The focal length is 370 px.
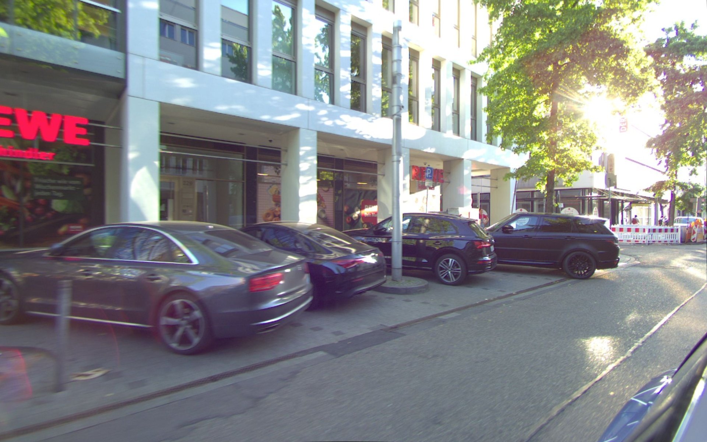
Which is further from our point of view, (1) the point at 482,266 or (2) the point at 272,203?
(2) the point at 272,203

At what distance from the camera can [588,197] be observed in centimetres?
2727

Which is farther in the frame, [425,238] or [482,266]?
[425,238]

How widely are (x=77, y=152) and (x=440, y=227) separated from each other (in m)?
9.79

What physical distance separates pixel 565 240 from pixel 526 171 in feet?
12.4

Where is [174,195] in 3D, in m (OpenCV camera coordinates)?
(-5.45, -0.65, 11.42)

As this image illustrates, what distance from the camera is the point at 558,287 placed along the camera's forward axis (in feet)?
27.8

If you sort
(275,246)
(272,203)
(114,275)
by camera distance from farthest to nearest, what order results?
(272,203)
(275,246)
(114,275)

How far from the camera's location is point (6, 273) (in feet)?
16.7

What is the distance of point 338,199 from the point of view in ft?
51.0

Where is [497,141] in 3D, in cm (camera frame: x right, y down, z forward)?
(688, -333, 1688)

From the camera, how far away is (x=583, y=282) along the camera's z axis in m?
9.00

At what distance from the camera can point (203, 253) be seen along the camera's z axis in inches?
174

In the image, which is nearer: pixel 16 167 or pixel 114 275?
pixel 114 275

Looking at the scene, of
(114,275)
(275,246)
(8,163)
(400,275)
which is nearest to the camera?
(114,275)

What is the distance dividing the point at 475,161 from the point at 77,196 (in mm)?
14803

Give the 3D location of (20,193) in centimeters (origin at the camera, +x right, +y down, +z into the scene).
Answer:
(-816, -56, 908)

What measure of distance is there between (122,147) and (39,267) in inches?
147

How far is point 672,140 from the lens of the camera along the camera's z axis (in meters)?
23.3

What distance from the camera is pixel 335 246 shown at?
20.7ft

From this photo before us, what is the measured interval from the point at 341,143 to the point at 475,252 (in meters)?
6.18

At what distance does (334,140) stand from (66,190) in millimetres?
7591

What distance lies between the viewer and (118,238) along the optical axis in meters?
4.84
